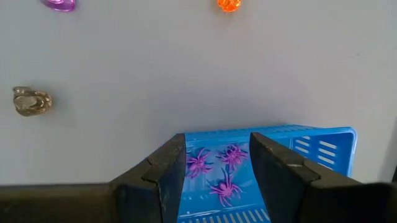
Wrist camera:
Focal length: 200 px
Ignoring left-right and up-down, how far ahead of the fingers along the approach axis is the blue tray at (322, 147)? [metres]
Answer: ~0.061m
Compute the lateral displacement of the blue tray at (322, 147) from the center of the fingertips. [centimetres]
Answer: right 10.2cm
